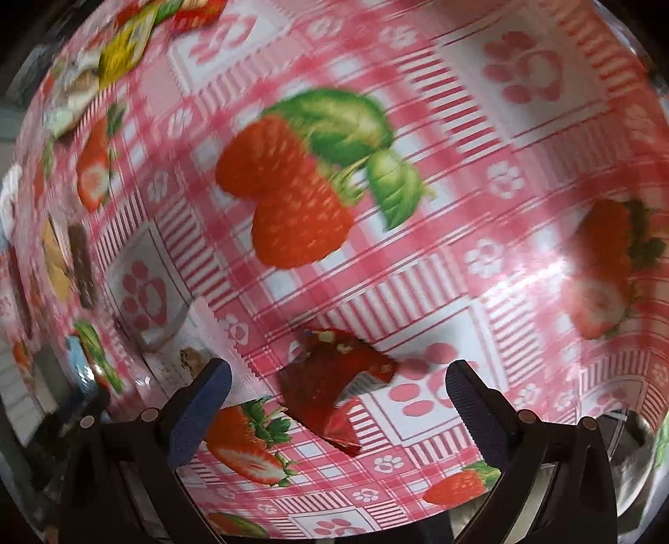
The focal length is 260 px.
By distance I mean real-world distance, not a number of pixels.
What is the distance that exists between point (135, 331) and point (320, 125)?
0.167 metres

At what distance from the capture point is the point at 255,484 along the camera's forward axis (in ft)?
0.502

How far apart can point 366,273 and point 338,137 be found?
0.063m

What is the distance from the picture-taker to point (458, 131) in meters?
0.095

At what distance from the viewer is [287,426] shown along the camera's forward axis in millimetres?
136

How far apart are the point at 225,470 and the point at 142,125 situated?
25.4cm

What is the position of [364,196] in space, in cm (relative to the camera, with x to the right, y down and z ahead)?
(1.2, -3.9, 10.7)

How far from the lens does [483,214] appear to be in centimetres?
10.3

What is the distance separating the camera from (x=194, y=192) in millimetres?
112

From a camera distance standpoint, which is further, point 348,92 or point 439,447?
point 439,447

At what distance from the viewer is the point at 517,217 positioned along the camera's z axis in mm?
101

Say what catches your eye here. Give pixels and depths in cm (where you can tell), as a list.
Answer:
- tablecloth (418,260): 11.1 cm
- crumpled red wrapper (330,389)

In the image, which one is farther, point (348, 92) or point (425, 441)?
point (425, 441)

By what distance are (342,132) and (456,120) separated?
0.055 m

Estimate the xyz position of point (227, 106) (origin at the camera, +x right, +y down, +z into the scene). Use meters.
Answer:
(-0.056, -0.092, 0.100)

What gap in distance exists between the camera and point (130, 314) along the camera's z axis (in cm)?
13.1

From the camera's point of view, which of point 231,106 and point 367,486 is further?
point 367,486

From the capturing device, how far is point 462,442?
0.427ft
